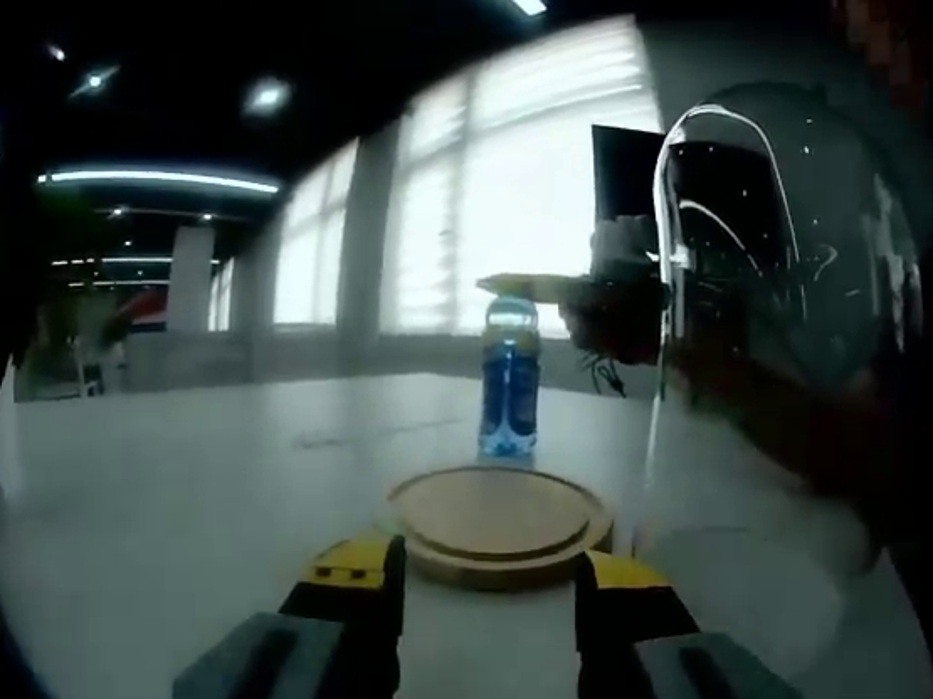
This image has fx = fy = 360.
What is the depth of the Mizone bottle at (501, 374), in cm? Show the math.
Actual size ≈ 6.3 cm
Edge pixels: (482, 373), (538, 376)
Size in pixels = √((538 - 482)² + (376 - 373)²) = 56 px
Distance from the camera = focal length · actual size / size in pixels = 360 · 6.3 / 56 = 40.5 cm
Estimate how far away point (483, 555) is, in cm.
19.0
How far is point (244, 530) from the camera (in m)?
0.19
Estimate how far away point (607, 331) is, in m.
0.39
